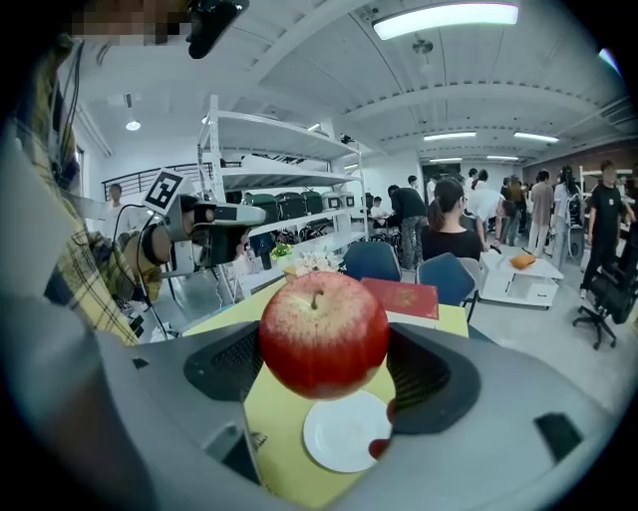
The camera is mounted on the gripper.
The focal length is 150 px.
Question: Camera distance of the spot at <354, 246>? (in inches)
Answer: 42.6

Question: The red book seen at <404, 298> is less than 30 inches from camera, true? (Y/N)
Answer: Y

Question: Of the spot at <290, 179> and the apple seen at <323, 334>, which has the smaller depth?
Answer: apple seen at <323, 334>

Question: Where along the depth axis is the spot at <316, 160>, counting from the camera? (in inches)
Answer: 87.1

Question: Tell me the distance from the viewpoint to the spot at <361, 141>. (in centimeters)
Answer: 319.2

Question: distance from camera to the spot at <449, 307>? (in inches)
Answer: 15.2

